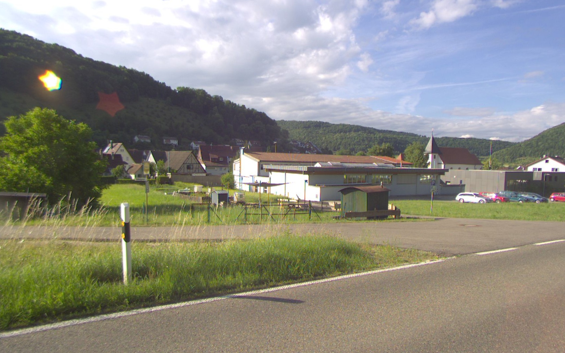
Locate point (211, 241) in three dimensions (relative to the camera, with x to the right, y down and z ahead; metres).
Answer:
(-2.33, 2.04, 11.06)

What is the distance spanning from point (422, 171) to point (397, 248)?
61.6m

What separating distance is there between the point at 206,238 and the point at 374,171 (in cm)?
5121

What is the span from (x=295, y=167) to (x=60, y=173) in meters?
34.2

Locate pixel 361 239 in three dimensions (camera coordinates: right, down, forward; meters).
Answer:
(2.17, 1.68, 9.52)

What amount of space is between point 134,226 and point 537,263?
14077 mm

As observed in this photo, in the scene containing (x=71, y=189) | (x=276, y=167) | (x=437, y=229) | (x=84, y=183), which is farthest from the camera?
(x=276, y=167)

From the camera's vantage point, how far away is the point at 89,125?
32.7m

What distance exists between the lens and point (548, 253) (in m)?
7.48

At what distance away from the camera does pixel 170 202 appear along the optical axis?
3071 centimetres

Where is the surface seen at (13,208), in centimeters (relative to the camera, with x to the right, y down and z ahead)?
(-1485, 172, 1825)

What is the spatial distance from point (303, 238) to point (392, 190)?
192 ft

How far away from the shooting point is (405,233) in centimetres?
1091

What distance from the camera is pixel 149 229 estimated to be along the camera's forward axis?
544 inches

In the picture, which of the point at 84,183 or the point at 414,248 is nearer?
the point at 414,248

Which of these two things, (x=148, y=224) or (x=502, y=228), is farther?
(x=148, y=224)

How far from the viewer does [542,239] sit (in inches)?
368

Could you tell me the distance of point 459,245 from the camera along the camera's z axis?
27.2 ft

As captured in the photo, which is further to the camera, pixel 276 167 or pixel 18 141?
pixel 276 167

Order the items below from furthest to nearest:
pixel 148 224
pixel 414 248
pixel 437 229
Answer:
pixel 148 224 > pixel 437 229 > pixel 414 248

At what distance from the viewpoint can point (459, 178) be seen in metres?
70.0

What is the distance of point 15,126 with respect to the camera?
92.6 feet

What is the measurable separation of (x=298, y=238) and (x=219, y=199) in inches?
1142
